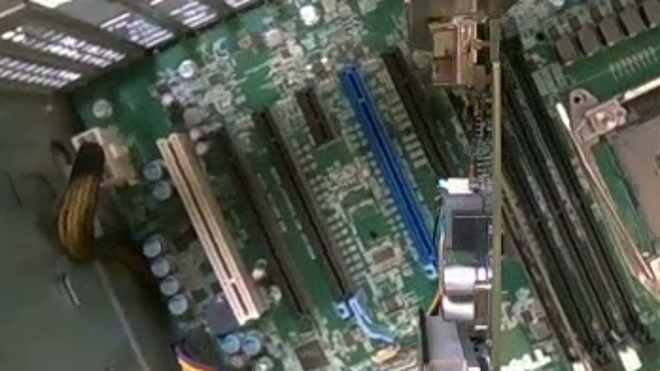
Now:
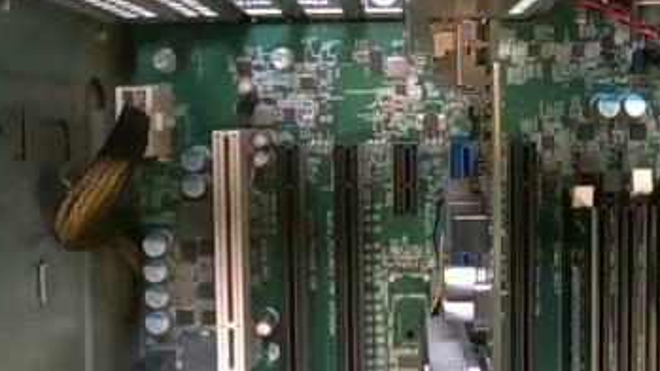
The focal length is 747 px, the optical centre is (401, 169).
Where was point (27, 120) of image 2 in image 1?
[12, 178]
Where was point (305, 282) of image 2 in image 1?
[277, 229]
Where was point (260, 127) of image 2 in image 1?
[192, 127]
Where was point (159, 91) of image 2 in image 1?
[107, 132]
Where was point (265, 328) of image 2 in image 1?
[259, 273]
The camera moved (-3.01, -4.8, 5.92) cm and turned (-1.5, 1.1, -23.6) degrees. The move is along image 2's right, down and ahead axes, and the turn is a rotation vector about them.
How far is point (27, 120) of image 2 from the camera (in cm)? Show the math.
Same point in image 1: (12, 178)
Lens distortion: small
Without the rotation = (12, 178) rotated by (1.5, -1.1, 23.6) degrees = (26, -2)
Shift in y = -2 - 120 = -122 px
Pixels from centre = -2 - 169 = -171 px
Depth = (focal length * move down - pixels from centre * move ahead) / shift = (747 * (-4.8) - (-171) * 5.92) / (-122) = (-3585.6 - (-1012.32)) / (-122) = -2573.28 / (-122) = 21.1 cm
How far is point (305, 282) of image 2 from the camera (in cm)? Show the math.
Same point in image 1: (277, 229)
Lens distortion: small
Without the rotation = (277, 229) rotated by (1.5, -1.1, 23.6) degrees = (253, 152)
Shift in y = 152 - 282 = -130 px
Pixels from centre = 152 - 169 = -17 px
Depth = (focal length * move down - pixels from centre * move ahead) / shift = (747 * (-4.8) - (-17) * 5.92) / (-130) = (-3585.6 - (-100.64)) / (-130) = -3484.96 / (-130) = 26.8 cm
